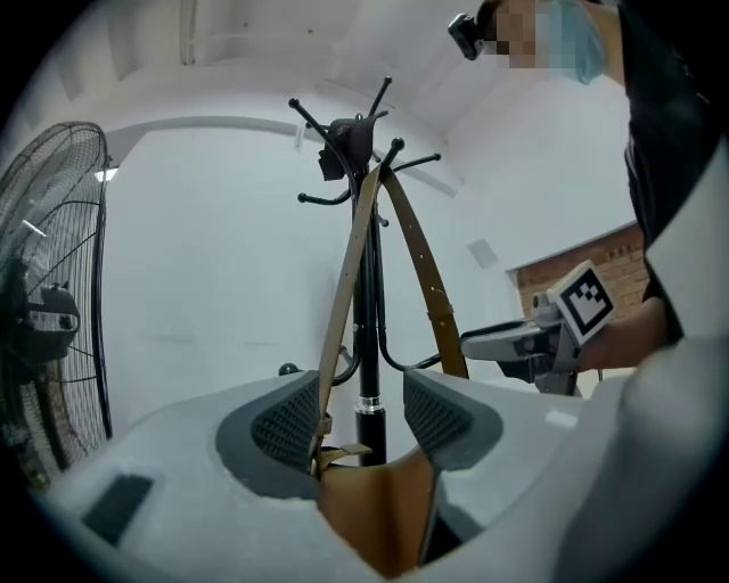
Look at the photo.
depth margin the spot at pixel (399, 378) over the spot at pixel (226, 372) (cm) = 25
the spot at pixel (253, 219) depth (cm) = 56
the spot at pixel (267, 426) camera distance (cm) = 5
